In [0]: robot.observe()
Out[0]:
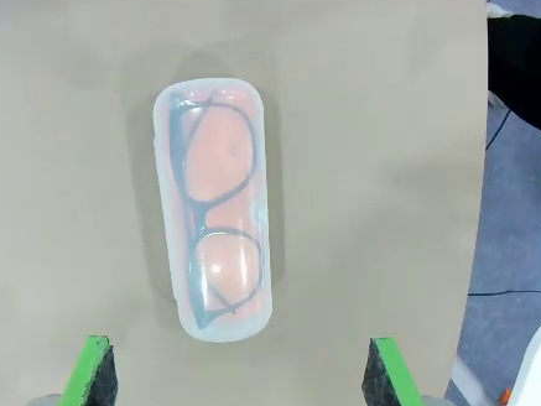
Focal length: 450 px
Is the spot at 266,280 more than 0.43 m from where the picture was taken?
no
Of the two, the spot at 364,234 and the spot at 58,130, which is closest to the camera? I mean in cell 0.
the spot at 58,130
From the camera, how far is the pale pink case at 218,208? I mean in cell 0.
0.274 m
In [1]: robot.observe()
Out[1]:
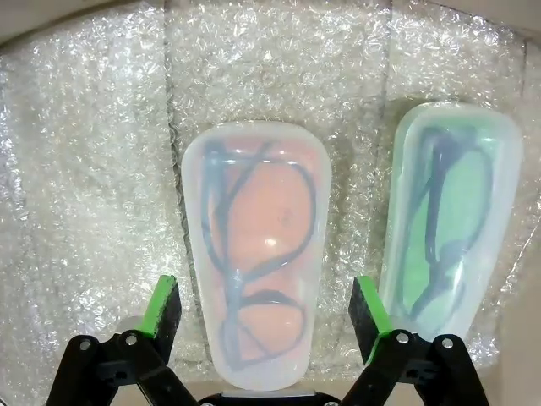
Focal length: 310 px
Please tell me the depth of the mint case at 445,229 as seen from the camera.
0.123 m
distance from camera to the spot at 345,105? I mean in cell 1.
0.125 m
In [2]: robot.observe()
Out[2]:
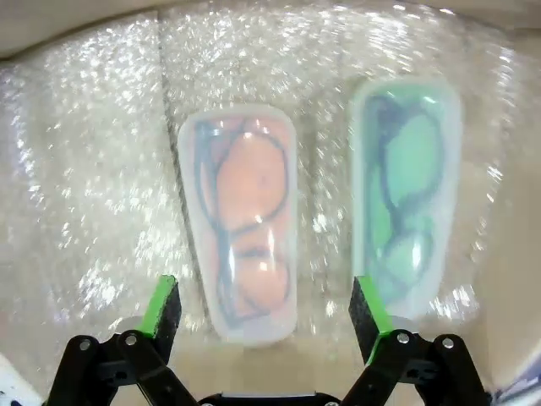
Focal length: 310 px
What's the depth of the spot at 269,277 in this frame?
0.205 m
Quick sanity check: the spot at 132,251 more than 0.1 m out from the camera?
yes
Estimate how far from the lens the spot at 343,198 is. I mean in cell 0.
0.289 m
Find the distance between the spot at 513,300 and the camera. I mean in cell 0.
1.430 m
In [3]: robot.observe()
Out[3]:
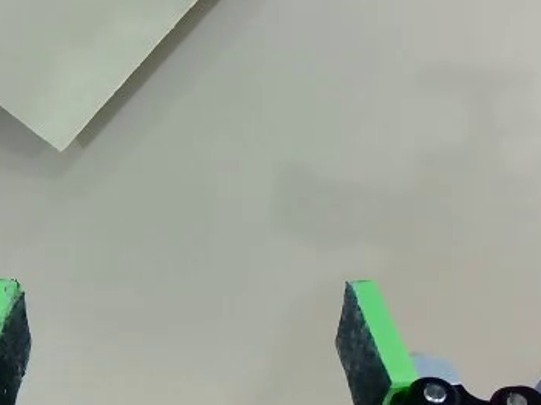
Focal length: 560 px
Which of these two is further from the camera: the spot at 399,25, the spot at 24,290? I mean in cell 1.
the spot at 24,290
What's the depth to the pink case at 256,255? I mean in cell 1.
0.155 m
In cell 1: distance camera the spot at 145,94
0.125 m
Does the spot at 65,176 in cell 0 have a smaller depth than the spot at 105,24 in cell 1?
no
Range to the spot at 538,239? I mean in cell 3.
0.401 m
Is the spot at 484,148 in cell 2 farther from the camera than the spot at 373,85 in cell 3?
no
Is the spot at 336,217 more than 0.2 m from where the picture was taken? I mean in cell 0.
yes
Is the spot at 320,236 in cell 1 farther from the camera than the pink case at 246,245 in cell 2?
no
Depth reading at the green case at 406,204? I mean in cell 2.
0.160 m
